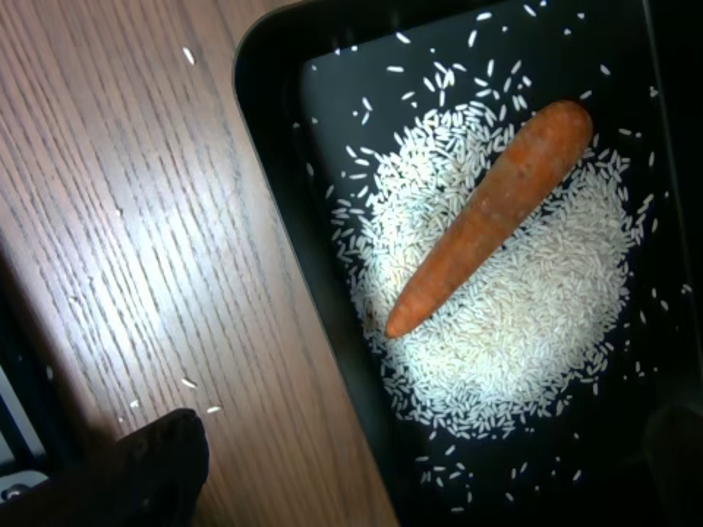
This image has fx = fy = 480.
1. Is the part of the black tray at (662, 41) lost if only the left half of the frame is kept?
yes
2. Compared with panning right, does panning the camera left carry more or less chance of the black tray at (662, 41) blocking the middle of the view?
less
